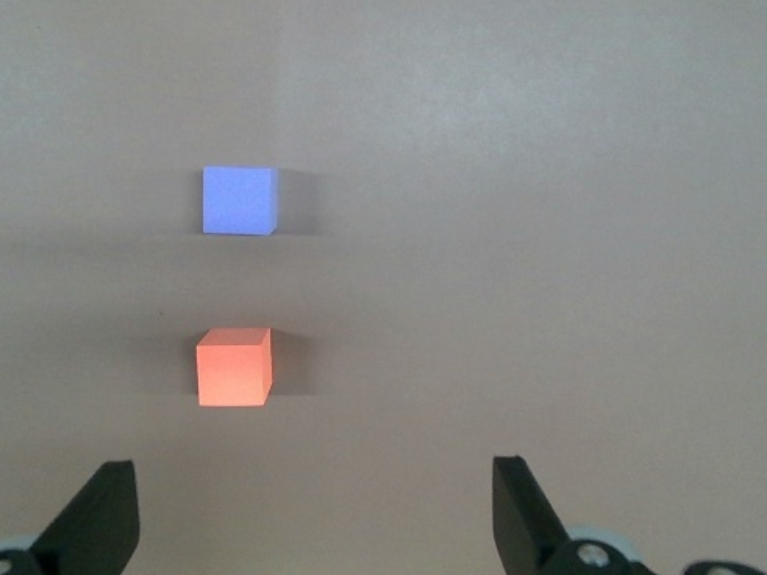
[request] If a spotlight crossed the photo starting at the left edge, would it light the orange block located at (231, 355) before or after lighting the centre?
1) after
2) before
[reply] 2
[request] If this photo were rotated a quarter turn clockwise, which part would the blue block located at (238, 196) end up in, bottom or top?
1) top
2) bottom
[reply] 1
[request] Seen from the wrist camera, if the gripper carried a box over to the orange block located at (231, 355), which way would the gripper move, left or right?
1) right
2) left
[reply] 2
